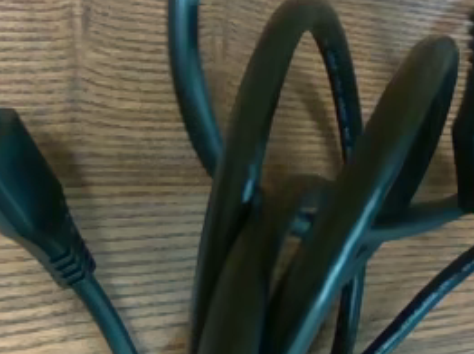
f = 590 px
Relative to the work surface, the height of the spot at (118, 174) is 0.000 m.
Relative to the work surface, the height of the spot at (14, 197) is 0.016 m.
